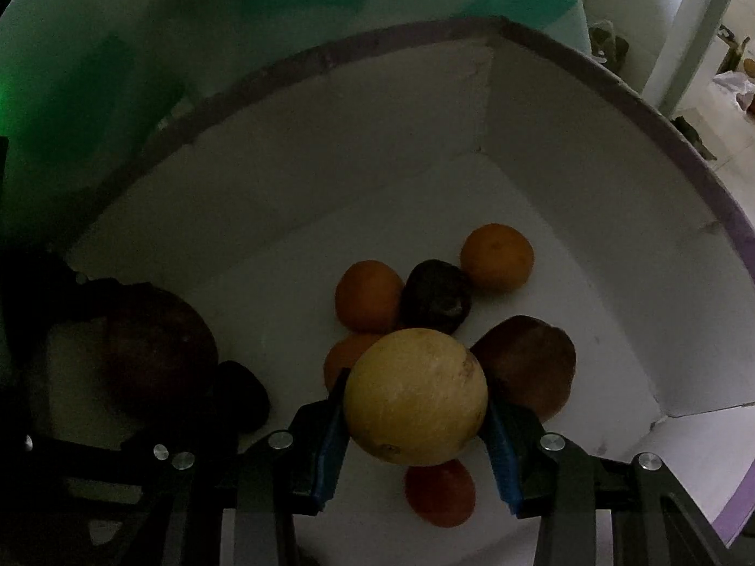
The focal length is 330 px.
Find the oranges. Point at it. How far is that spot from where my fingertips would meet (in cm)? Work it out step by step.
Where the fingertips would meet: at (418, 387), depth ≈ 12.9 cm
Oranges: at (368, 296), depth ≈ 17.7 cm
Forward = object depth − fingertip depth = 17.7 − 12.9 = 4.8 cm
Right of the fingertips ≈ -2.6 cm
Down from the fingertips ≈ -3.6 cm
Straight-line distance = √(forward² + right² + down²) = √(4.8² + (-2.6)² + (-3.6)²) = 6.5 cm
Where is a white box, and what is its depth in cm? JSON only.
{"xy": [550, 115], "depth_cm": 16.4}
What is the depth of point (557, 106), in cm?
15.5
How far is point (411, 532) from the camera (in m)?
0.15
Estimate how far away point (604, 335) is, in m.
0.19
